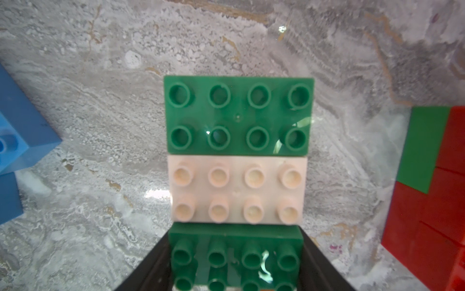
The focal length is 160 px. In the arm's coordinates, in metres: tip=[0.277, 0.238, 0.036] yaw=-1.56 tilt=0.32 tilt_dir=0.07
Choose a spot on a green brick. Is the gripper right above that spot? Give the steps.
Green brick: pixel (204, 246)
Spot straight below the gripper: (233, 235)
Error right in the picture ≈ -0.014 m
Error up in the picture ≈ 0.008 m (as if seen from straight overhead; perspective puts the point's pixel below the landing spot)
Picture right, in the arm's axes = (cos(yaw), sin(yaw)) = (cos(-1.56), sin(-1.56)) = (0.011, -1.000)
Picture up, in the arm's axes = (-sin(yaw), cos(yaw)) = (1.000, 0.011)
Move = error right × picture right + error up × picture up = -0.014 × (0.011, -1.000) + 0.008 × (1.000, 0.011) = (0.008, 0.014) m
Target = tip + move = (0.277, 0.238) + (0.008, 0.014) = (0.285, 0.252) m
Length of the move = √(0.008² + 0.014²) = 0.016 m
Lined up (within 0.02 m)? 0.016 < 0.02, so yes
